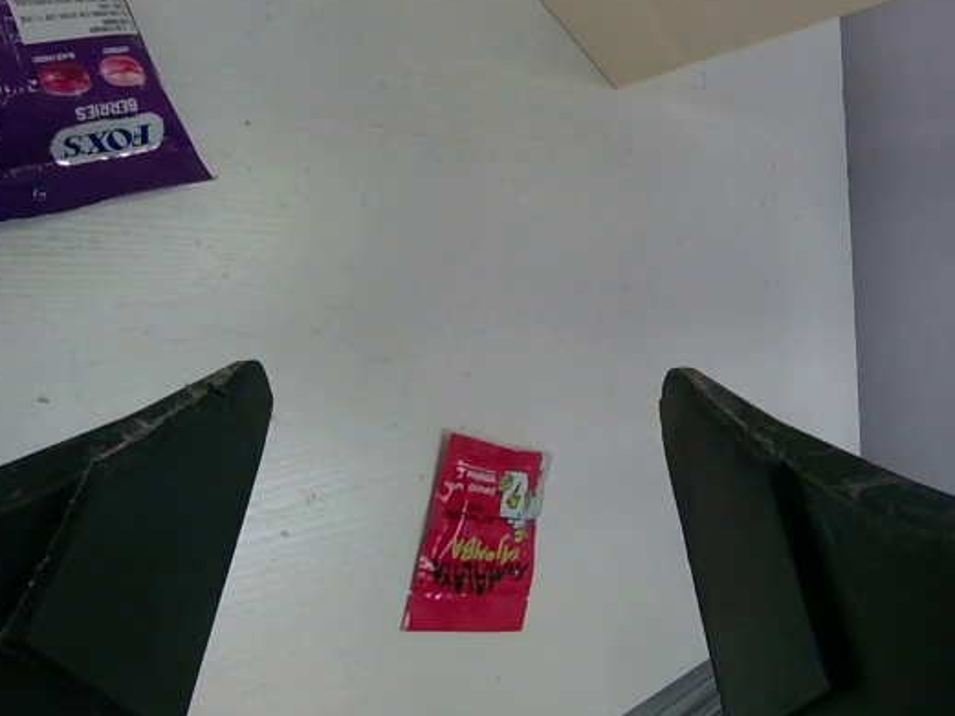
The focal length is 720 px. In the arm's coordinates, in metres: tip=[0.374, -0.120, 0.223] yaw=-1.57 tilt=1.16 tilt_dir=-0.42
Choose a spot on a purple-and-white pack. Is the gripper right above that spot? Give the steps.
Purple-and-white pack: at (43, 107)
Where the gripper would land: (144, 378)
Offset right in the image: about -0.050 m
Offset up in the image: about 0.095 m
Image right, in the arm's axes = (cos(yaw), sin(yaw)) = (cos(-1.57), sin(-1.57)) = (0.001, -1.000)
Image up, in the arm's axes = (-sin(yaw), cos(yaw)) = (1.000, 0.001)
Move = offset right * image right + offset up * image up = -0.050 * (0.001, -1.000) + 0.095 * (1.000, 0.001) = (0.095, 0.050) m
Goal = tip + move = (0.374, -0.120) + (0.095, 0.050) = (0.469, -0.070) m
Distance to move = sqrt(0.095^2 + 0.050^2) = 0.107 m
Lined up (within 0.02 m)? 0.107 >= 0.02, so no
